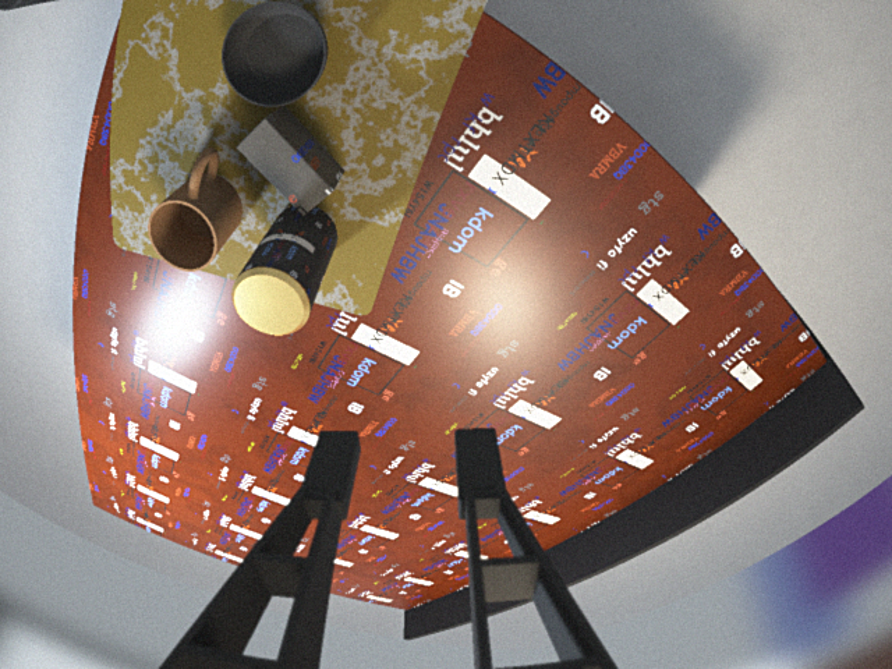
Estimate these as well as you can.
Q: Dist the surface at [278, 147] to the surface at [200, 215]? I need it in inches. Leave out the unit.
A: 5.7
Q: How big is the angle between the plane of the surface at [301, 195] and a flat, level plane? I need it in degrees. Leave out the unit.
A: 0
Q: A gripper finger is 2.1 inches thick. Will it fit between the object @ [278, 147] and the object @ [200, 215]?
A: No.
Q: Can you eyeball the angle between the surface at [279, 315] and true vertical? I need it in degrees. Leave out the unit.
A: 90
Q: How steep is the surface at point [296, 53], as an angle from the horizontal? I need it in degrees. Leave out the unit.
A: 0
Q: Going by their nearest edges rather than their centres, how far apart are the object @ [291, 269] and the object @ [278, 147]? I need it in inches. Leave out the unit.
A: 0.4
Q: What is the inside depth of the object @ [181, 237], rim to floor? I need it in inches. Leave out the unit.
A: 2.3
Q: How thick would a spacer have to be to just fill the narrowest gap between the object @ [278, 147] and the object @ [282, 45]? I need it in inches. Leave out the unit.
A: 0.2
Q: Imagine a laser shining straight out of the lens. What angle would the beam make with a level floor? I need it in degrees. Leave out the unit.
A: 50
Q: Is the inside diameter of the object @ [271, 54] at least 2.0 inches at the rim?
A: Yes.
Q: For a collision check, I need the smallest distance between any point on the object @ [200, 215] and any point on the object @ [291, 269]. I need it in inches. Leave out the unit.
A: 1.4
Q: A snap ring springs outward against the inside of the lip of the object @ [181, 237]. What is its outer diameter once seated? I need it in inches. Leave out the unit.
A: 2.7
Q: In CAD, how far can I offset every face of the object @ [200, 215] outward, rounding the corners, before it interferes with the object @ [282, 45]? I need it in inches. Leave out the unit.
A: 2.2
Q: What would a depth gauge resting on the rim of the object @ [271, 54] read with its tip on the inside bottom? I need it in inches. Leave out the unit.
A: 1.1
